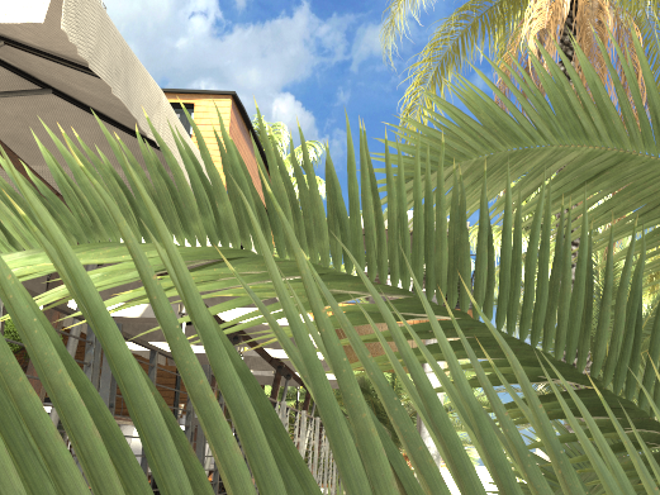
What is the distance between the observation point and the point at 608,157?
2458mm

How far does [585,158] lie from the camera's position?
2.51m

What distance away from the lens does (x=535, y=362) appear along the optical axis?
140 cm

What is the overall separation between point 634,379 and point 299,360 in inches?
33.2

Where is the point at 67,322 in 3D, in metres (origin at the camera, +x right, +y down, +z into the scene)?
(-2.56, 0.73, 10.89)

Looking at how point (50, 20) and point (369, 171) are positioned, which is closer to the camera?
point (369, 171)

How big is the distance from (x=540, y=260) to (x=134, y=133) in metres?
3.63

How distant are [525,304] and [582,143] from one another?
1095 millimetres

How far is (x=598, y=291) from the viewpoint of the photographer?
18.0 m

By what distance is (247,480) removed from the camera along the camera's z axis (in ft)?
2.04

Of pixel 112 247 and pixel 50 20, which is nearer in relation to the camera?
pixel 112 247

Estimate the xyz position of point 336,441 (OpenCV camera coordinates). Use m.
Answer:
(0.00, 0.12, 0.67)

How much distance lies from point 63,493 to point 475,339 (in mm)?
920

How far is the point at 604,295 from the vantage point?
159 centimetres

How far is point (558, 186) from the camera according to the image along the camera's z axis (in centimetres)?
250

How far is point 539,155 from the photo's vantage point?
2627 mm

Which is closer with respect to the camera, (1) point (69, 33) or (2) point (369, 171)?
(2) point (369, 171)

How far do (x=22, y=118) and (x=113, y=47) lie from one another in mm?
1721

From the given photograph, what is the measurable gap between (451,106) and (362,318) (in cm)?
151

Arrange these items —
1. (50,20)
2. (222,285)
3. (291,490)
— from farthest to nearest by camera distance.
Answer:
(50,20), (222,285), (291,490)

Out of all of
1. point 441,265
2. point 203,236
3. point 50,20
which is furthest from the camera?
point 50,20

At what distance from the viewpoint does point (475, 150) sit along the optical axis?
2855 millimetres

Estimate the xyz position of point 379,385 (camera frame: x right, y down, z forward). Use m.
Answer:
(0.03, 0.09, 0.75)
